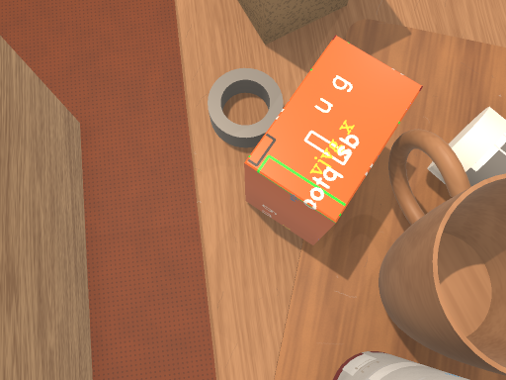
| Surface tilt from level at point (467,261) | 0 degrees |
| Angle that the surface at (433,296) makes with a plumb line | 1 degree |
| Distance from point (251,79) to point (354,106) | 0.096 meters |
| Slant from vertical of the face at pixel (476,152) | 61 degrees |
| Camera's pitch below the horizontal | 76 degrees |
